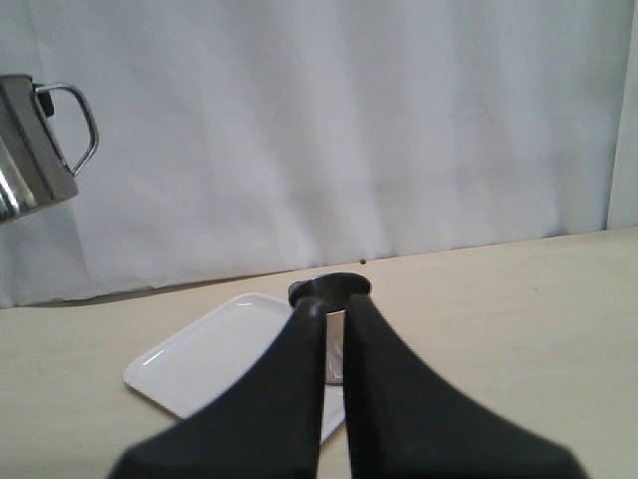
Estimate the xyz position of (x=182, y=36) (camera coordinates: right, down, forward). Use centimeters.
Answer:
(-17.1, -23.2, 62.5)

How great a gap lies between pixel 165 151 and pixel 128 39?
0.146 meters

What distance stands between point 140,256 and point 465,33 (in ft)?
1.759

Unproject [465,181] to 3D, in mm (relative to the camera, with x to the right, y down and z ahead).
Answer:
(203, -54, 681)

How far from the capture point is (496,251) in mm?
689

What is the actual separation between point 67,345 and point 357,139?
46.2 cm

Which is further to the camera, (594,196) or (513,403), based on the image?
(594,196)

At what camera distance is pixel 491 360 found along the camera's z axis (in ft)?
1.557

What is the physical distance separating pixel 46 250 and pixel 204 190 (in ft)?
0.864

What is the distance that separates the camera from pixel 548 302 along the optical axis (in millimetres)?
552

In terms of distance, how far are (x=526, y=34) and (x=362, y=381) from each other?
639 mm

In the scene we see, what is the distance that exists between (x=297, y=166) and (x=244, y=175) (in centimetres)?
7.5

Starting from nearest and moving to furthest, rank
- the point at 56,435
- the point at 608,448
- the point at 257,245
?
the point at 608,448 → the point at 56,435 → the point at 257,245

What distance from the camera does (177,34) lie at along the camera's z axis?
62.5cm

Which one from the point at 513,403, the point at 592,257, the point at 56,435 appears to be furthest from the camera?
the point at 592,257

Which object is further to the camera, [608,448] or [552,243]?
[552,243]

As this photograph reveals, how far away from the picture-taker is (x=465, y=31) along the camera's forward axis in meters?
0.613

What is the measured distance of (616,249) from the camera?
2.097ft

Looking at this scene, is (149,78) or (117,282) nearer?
(149,78)

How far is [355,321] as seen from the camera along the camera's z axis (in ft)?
0.331

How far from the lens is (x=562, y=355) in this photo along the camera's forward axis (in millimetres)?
467

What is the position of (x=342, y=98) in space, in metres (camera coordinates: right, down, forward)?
(0.031, -0.160, 0.646)

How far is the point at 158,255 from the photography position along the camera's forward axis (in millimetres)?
720
